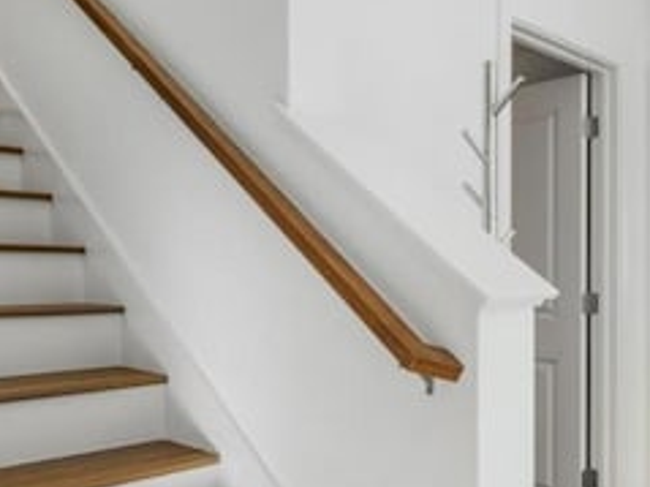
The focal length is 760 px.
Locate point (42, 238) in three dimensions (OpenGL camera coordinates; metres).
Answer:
(-0.89, 0.02, -2.88)

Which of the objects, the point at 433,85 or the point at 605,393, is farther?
the point at 605,393

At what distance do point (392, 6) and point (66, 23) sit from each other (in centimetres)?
117

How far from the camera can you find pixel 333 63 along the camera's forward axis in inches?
81.0

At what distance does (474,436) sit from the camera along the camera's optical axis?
1496mm

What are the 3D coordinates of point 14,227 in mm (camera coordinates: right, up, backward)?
(-963, 52, -2847)

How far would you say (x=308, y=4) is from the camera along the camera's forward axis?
2.00m

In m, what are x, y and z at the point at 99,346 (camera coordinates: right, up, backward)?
(-0.62, -0.30, -2.47)

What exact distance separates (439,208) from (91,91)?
1382 mm

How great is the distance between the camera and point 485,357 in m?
1.51

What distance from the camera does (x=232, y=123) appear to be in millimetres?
2126

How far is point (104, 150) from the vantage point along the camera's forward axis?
2.62 m

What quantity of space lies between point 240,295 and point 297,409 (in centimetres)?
34

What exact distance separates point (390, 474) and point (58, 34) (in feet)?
6.41

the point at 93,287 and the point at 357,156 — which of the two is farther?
the point at 93,287

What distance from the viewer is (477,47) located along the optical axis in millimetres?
2511

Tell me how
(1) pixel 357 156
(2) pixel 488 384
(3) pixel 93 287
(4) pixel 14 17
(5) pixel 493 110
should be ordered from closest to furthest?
1. (2) pixel 488 384
2. (1) pixel 357 156
3. (5) pixel 493 110
4. (3) pixel 93 287
5. (4) pixel 14 17

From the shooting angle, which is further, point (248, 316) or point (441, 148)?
point (441, 148)

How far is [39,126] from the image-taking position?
2.98 meters

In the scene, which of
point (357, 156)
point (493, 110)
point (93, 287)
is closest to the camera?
point (357, 156)

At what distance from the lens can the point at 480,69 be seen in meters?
2.52

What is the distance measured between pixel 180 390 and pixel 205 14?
1.02m

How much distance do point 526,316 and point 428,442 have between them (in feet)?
1.10
